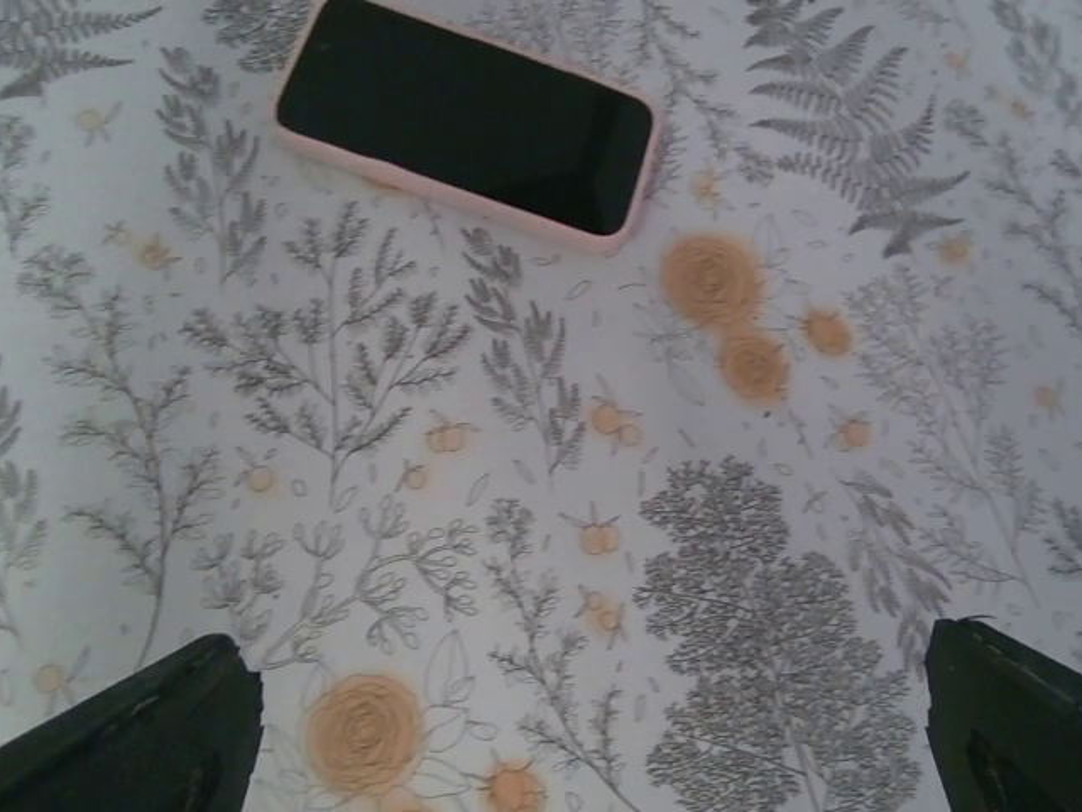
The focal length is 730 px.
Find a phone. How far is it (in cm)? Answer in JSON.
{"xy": [465, 114], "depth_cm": 29.7}
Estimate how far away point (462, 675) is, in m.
0.26
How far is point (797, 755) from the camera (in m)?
0.27
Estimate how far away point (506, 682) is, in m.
0.26
